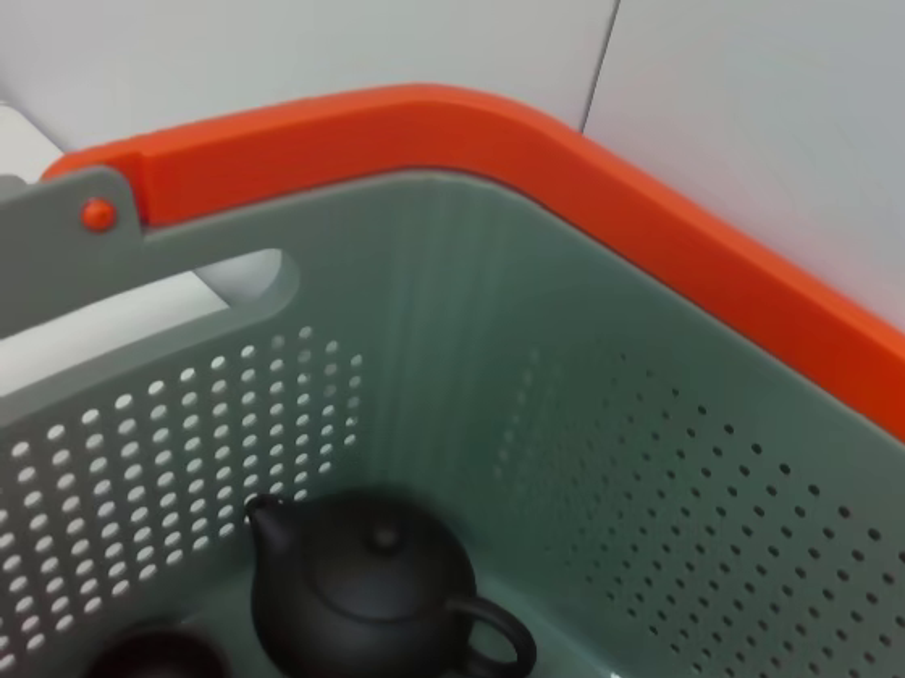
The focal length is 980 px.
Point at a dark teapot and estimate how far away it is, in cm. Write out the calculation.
Position in the image: (367, 606)
Endpoints: (253, 602), (476, 589)
Span in pixels = sqrt((476 - 253)^2 + (602 - 589)^2) = 223 px
Physical span ≈ 7.9 cm
Distance from the camera = focal length * physical span / span in pixels = 980 * 7.9 / 223 = 34.7 cm
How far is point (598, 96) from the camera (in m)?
0.309
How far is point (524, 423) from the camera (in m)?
0.360
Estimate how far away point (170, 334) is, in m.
0.294
